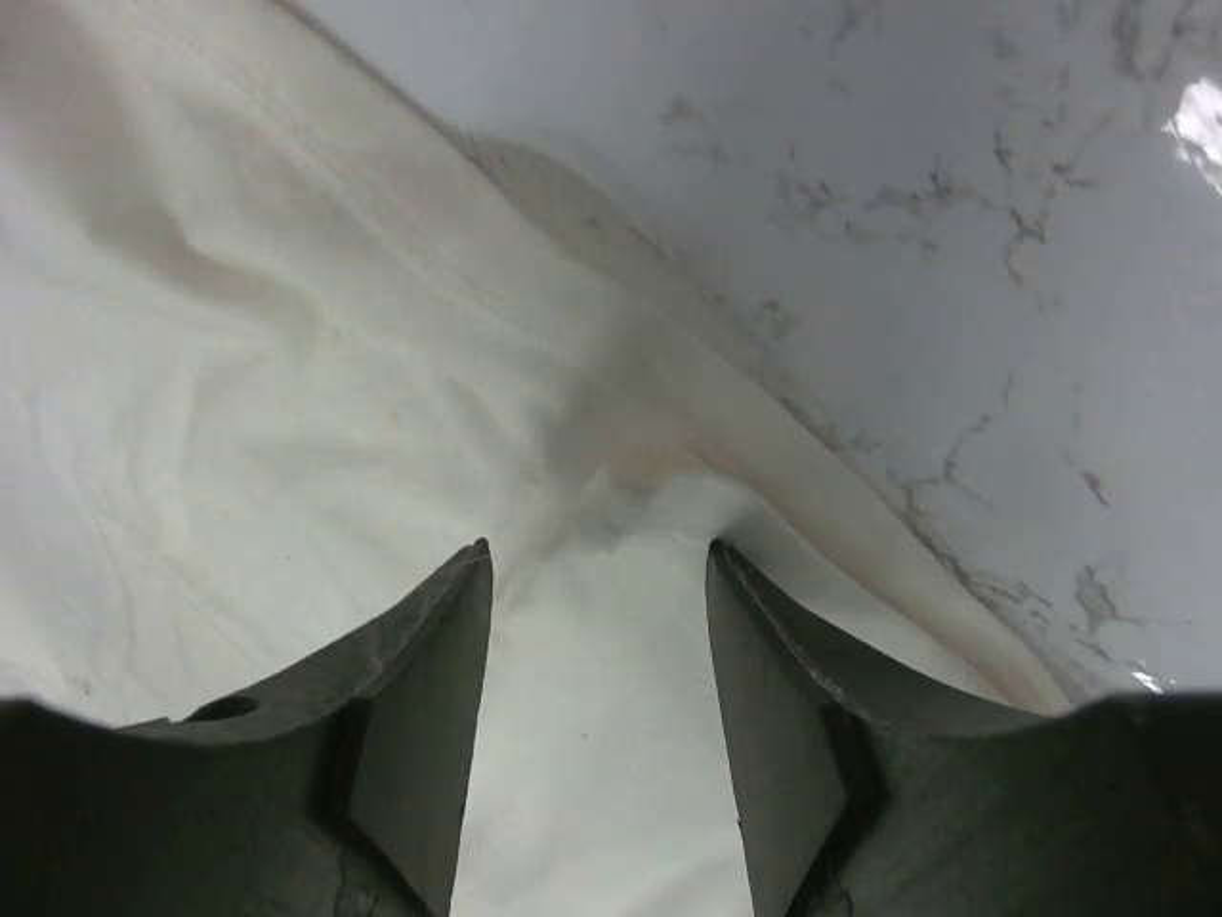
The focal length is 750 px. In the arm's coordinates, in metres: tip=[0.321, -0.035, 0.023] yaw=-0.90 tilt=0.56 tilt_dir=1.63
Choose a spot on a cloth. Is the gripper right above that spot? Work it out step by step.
Cloth: pixel (302, 363)
Spot straight below the gripper: (626, 529)
Error right in the picture ≈ -0.086 m
Error up in the picture ≈ 0.022 m
Picture right, in the arm's axes = (cos(yaw), sin(yaw)) = (cos(-0.90), sin(-0.90)) = (0.622, -0.783)
Picture up, in the arm's axes = (-sin(yaw), cos(yaw)) = (0.783, 0.622)
Move = error right * picture right + error up * picture up = -0.086 * (0.622, -0.783) + 0.022 * (0.783, 0.622) = (-0.036, 0.081) m
New position = tip + move = (0.321, -0.035) + (-0.036, 0.081) = (0.285, 0.046) m
Length of the move = sqrt((-0.036)^2 + 0.081^2) = 0.089 m
Lined up (within 0.02 m)? 0.089 >= 0.02, so no
